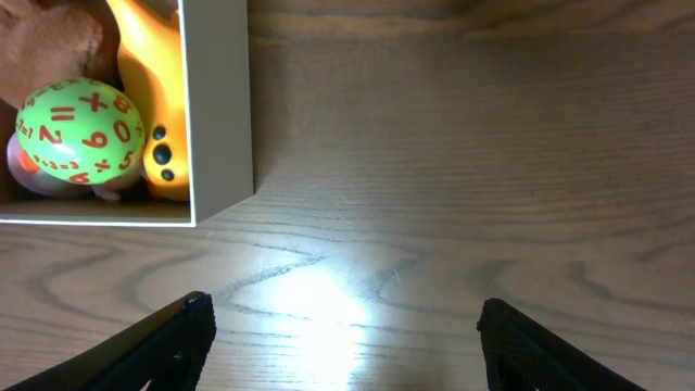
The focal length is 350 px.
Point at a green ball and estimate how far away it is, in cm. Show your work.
Position in the image: (80, 135)
Edges: (61, 81), (100, 182)
Apparent size = √((100 − 61)² + (182 − 81)²) = 108 px
Actual size ≈ 6.1 cm
Depth = focal length × actual size / apparent size = 350 × 6.1 / 108 = 19.8 cm
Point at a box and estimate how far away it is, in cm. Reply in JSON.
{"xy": [213, 20], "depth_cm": 22.4}
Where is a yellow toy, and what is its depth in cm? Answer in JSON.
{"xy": [150, 60], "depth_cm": 23.4}
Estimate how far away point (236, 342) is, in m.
0.335
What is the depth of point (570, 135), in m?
0.278
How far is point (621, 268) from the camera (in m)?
0.291
